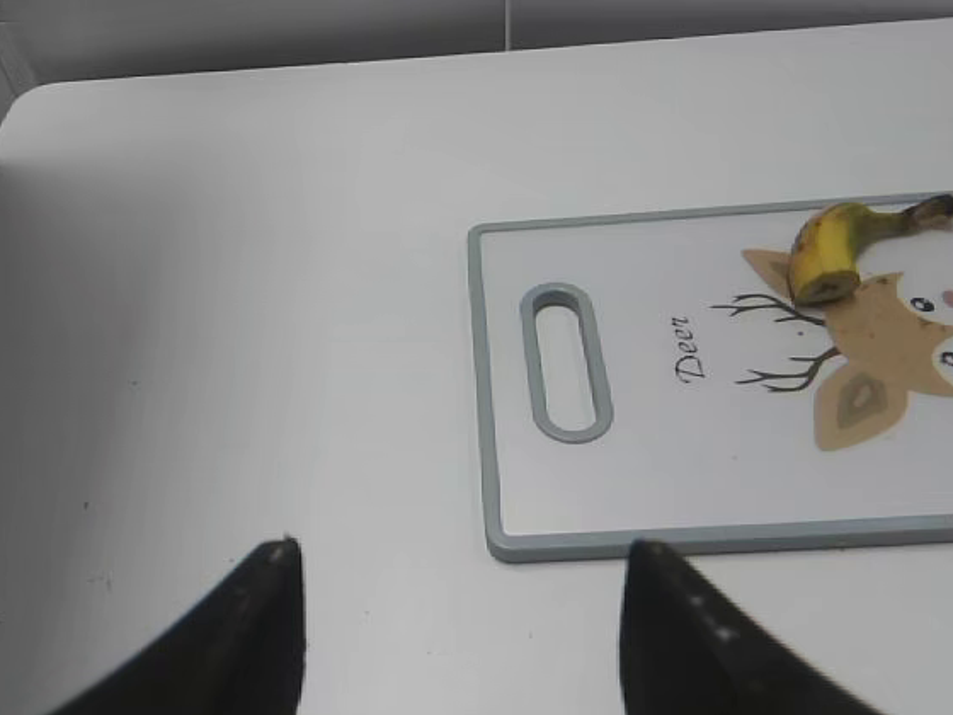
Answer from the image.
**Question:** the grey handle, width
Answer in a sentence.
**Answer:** It's about 3.9 centimetres across.

